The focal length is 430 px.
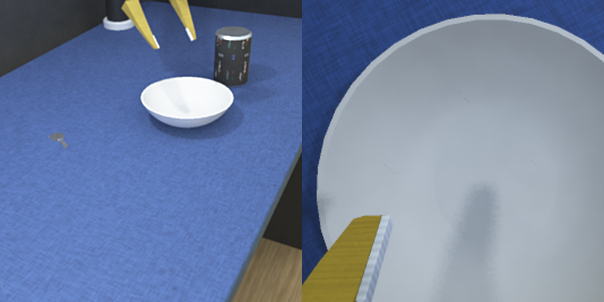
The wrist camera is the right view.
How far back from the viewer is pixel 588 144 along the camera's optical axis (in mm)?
239

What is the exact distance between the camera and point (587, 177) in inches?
9.45

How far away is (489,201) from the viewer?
25.1cm

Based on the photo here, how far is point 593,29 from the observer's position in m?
0.259

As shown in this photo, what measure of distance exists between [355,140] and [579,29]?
0.482 feet

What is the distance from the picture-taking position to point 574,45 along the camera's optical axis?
0.217m

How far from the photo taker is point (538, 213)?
0.809 feet

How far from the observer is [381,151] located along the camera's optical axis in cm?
24.8

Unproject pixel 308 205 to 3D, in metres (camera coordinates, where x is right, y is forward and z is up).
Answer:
(-0.081, 0.269, -0.031)

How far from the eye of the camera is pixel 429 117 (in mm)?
256

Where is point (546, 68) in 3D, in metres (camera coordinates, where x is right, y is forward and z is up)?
(0.052, 0.237, 0.046)

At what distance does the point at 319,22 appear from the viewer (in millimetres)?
282

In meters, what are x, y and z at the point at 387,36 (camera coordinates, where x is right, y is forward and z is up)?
(-0.039, 0.276, 0.070)
